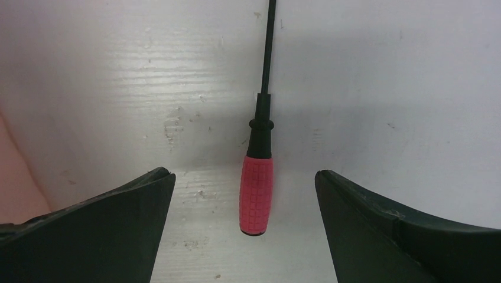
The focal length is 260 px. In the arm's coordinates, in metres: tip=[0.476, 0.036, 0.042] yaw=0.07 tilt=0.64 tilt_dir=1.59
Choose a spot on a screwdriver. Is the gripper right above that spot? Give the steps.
Screwdriver: pixel (256, 181)
Spot straight below the gripper: (242, 160)
Offset right in the image ≈ 0.009 m
Offset up in the image ≈ -0.012 m
Image right, in the arm's axes = (cos(yaw), sin(yaw)) = (cos(0.07), sin(0.07)) = (0.998, 0.070)
Image up, in the arm's axes = (-sin(yaw), cos(yaw)) = (-0.070, 0.998)
Move = offset right * image right + offset up * image up = 0.009 * (0.998, 0.070) + (-0.012) * (-0.070, 0.998) = (0.010, -0.011) m
New position = tip + move = (0.476, 0.036) + (0.010, -0.011) = (0.486, 0.025) m
Length of the move = sqrt(0.010^2 + (-0.011)^2) = 0.015 m
Lined up (within 0.02 m)? 0.015 < 0.02, so yes
